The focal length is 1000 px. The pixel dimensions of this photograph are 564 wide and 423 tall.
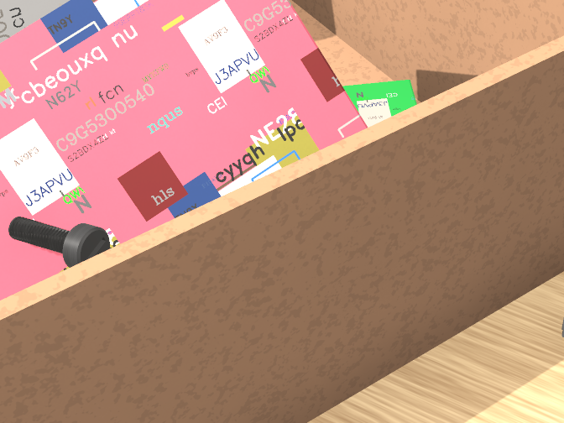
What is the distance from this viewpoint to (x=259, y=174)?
0.35m

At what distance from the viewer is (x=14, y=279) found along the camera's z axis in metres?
0.34

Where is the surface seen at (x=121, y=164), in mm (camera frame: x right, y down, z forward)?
(-55, -16, 346)

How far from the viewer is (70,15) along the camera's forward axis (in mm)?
340

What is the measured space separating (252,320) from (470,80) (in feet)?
0.34

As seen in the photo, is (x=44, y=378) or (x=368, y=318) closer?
(x=44, y=378)

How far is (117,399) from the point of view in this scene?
0.30m

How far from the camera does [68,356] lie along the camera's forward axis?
0.28 metres

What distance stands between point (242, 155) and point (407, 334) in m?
0.09

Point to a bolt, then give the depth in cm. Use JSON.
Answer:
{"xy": [62, 240], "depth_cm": 32.4}

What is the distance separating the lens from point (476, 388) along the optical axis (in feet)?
1.24

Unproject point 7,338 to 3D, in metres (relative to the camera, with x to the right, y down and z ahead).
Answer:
(-0.072, 0.033, 0.266)

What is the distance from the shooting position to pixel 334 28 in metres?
0.55

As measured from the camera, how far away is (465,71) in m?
0.46

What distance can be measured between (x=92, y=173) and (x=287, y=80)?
0.07m

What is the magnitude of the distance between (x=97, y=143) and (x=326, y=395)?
0.12 metres
